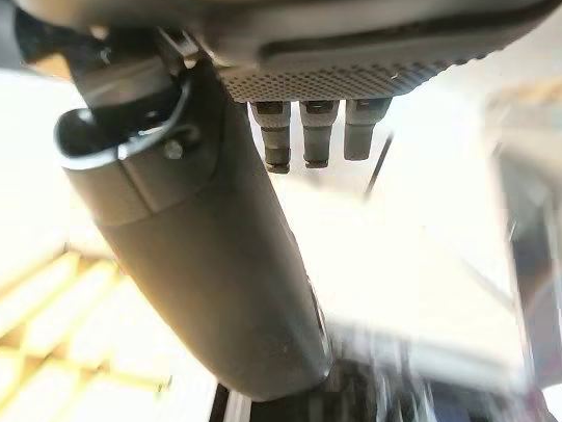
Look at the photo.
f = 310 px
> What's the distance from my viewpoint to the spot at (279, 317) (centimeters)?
8.1
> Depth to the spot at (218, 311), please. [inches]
2.9
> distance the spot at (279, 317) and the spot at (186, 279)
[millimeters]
28
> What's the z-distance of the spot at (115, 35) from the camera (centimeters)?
4.8
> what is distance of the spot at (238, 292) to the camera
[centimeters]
7.1
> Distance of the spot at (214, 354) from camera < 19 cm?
yes
